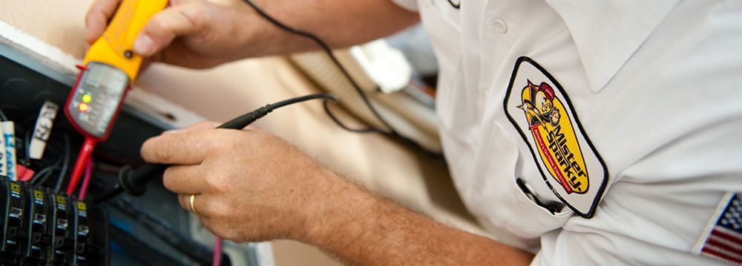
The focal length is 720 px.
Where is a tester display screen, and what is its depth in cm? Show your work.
Pixel: (97, 98)
Endpoints: (85, 131), (109, 65)
Size in the image = sqrt((109 - 85)^2 + (131 - 65)^2) = 70 px
True size ≈ 5.2 cm
Distance = focal length * true size / size in the image = 720 * 5.2 / 70 = 53.5 cm
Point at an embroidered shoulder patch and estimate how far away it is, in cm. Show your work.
Pixel: (556, 137)
Endpoints: (516, 62), (594, 212)
Size in the image = sqrt((594 - 516)^2 + (212 - 62)^2) = 169 px
True size ≈ 11.8 cm
Distance = focal length * true size / size in the image = 720 * 11.8 / 169 = 50.3 cm
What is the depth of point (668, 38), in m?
0.430
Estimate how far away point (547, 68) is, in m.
0.496
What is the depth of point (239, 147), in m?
0.515
